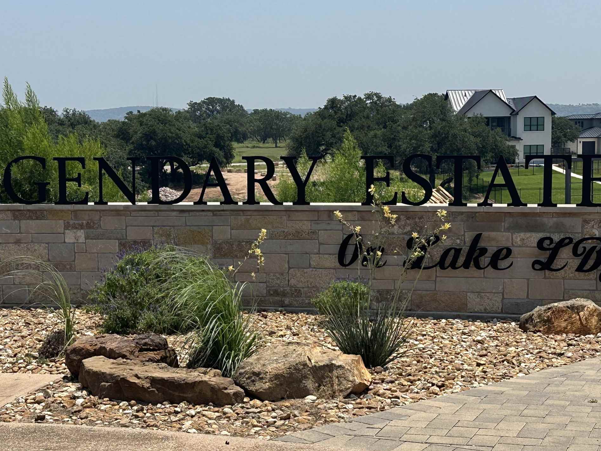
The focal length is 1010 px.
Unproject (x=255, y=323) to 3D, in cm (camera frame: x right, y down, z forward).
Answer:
(-59, 127, 1306)

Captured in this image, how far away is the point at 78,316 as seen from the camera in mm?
13877

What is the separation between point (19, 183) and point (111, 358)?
11645 millimetres

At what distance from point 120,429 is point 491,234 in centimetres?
721

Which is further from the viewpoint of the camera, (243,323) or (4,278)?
(4,278)

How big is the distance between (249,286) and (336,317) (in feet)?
11.8

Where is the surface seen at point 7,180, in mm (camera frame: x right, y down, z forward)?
(-4550, -692, 15796)

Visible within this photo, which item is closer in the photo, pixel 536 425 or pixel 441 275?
pixel 536 425

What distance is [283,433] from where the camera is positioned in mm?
8801

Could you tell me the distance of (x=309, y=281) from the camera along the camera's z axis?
14.9 m

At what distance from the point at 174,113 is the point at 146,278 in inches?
2601

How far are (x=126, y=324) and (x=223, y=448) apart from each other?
3.49m

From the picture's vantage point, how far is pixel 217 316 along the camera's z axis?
34.0ft

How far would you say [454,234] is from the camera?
14456mm

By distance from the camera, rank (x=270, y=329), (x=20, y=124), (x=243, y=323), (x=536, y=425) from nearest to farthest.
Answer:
(x=536, y=425), (x=243, y=323), (x=270, y=329), (x=20, y=124)

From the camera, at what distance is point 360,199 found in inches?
1304

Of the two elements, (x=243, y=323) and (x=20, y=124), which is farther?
(x=20, y=124)

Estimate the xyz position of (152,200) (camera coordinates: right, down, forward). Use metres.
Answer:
(-2.27, -0.38, 15.56)

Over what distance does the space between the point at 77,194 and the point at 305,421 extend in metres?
12.9

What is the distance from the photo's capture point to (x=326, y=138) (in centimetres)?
6939

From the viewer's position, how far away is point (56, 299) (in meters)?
14.9

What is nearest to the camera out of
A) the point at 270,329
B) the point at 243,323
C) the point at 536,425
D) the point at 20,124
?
the point at 536,425

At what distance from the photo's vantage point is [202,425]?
353 inches
